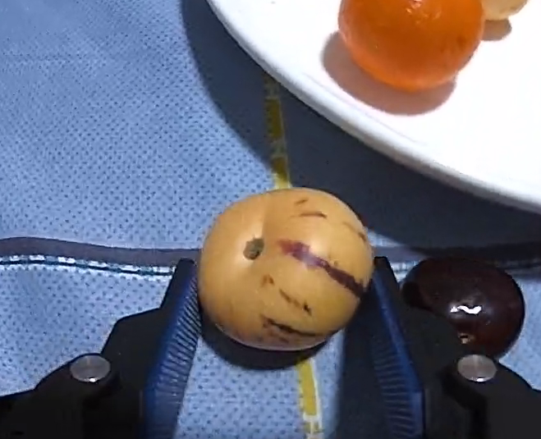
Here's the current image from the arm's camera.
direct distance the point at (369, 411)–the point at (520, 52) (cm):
14.1
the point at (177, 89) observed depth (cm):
16.5
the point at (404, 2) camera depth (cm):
12.5
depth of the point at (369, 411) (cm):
12.2
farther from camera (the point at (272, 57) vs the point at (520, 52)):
point at (520, 52)
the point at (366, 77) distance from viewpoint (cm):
15.6
